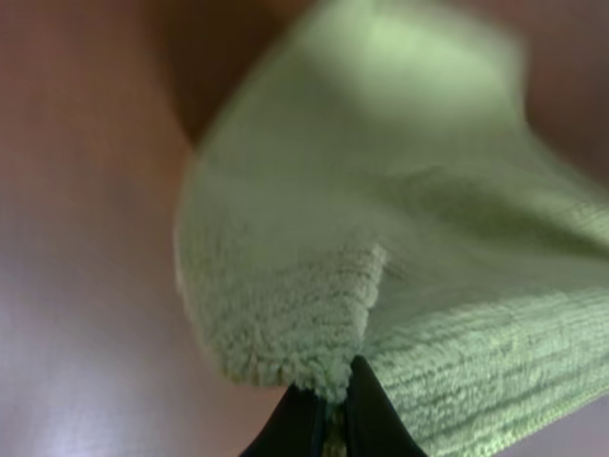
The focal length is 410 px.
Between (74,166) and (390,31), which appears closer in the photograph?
(74,166)

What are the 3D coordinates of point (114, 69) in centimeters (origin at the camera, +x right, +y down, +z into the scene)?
(-9.7, -8.2, 21.8)

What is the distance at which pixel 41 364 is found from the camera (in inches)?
8.69

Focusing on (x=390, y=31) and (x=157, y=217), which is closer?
(x=157, y=217)

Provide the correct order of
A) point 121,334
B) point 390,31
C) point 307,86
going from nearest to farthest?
point 121,334 < point 307,86 < point 390,31

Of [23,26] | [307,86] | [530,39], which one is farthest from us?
[530,39]

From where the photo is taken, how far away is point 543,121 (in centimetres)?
39.8

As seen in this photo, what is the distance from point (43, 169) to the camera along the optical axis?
210 mm

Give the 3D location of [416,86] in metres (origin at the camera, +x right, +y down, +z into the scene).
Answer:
(0.086, -0.107, 0.307)

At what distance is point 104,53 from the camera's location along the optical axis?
215 millimetres

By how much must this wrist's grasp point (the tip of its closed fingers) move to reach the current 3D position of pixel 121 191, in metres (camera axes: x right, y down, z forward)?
(-0.103, -0.054, 0.132)

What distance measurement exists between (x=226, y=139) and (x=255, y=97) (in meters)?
0.03

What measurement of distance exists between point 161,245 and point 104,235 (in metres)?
0.03

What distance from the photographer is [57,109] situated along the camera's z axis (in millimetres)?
209

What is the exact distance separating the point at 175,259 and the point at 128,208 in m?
0.04

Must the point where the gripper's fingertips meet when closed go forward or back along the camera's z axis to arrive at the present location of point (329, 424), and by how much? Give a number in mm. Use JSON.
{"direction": "back", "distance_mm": 24}

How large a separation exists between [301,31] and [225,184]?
110mm

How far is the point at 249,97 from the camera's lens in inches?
9.85

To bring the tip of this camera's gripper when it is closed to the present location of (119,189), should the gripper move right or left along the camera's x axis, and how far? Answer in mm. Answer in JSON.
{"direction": "left", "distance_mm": 104}

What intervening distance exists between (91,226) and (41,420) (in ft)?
0.35

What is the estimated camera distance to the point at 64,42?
0.21 metres

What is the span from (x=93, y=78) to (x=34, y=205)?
69mm

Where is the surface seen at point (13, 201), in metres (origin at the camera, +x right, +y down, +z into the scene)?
(-0.139, -0.013, 0.206)

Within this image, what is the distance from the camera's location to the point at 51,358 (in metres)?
0.22

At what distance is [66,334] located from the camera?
0.22 metres

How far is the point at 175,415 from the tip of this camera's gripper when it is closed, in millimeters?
202
